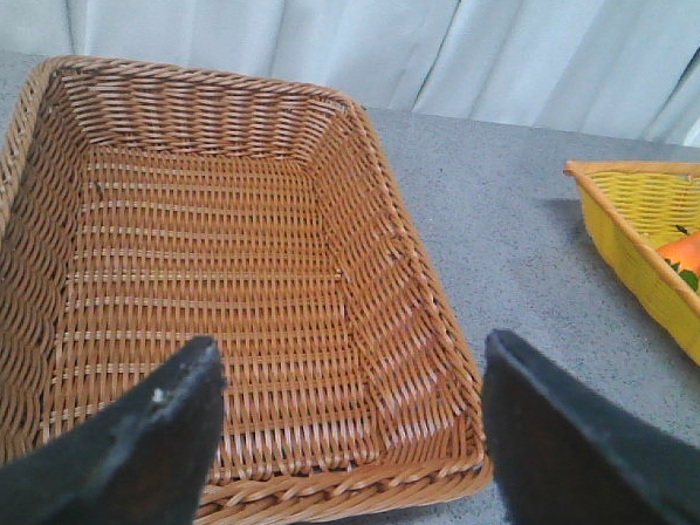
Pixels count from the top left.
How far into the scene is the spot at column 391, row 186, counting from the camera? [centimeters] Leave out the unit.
39.7
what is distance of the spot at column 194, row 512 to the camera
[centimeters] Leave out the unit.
9.7
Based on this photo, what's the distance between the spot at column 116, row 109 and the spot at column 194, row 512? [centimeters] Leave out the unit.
38.8
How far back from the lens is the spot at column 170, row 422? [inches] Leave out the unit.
3.3
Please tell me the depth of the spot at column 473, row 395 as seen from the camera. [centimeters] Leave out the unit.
28.7
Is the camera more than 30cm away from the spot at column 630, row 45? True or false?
True
